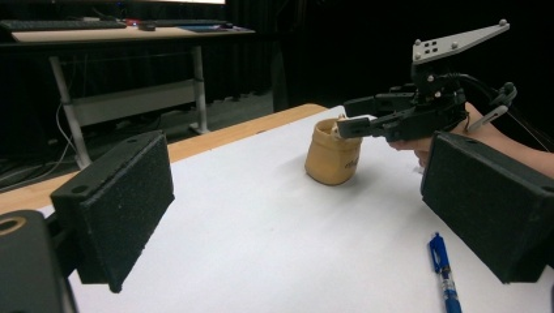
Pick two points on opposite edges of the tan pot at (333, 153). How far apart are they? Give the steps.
Physical size ~ 7.6 cm
Edge pixels: (309, 145), (359, 157)
Size in pixels = sqrt((359 - 309)**2 + (157 - 145)**2) = 51 px
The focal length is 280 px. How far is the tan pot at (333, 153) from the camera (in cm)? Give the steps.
Depth = focal length * physical size / size in pixels = 280 * 7.6 / 51 = 41.7 cm
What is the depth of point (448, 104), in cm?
29.6
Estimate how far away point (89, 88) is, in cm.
177.4
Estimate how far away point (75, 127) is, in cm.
144.9
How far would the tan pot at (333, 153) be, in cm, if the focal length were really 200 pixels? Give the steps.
Depth = focal length * physical size / size in pixels = 200 * 7.6 / 51 = 29.8 cm
